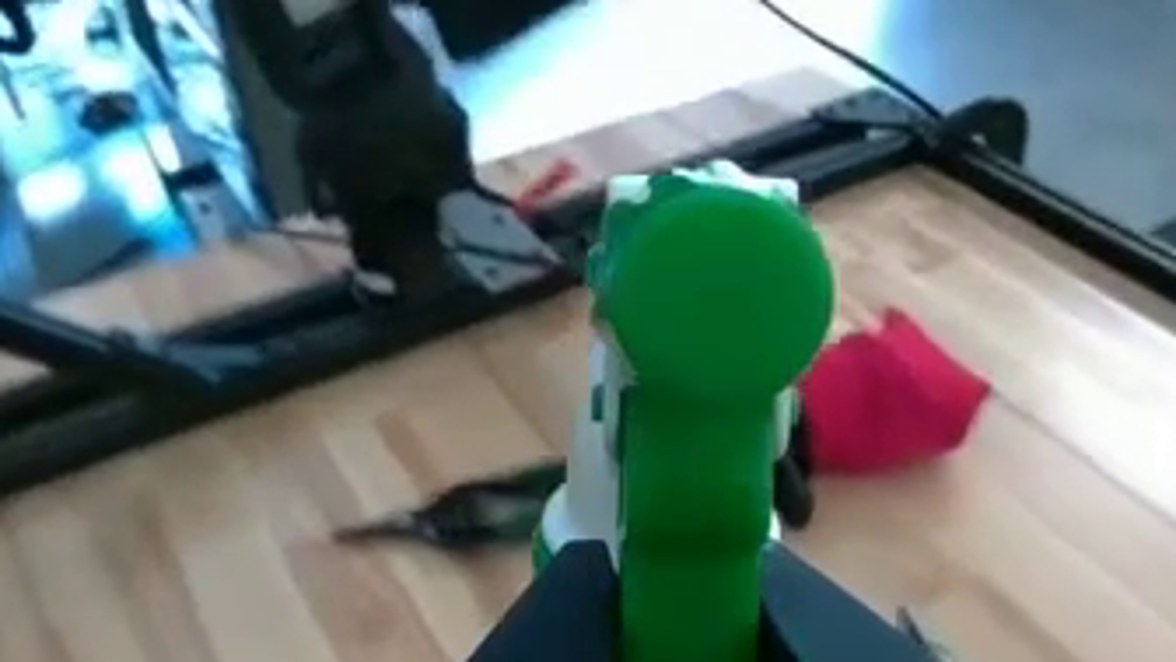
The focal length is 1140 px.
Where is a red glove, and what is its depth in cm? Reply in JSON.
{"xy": [887, 394], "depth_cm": 53.0}
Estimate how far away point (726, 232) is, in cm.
7.9
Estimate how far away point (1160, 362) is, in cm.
59.9
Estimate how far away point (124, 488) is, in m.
0.584
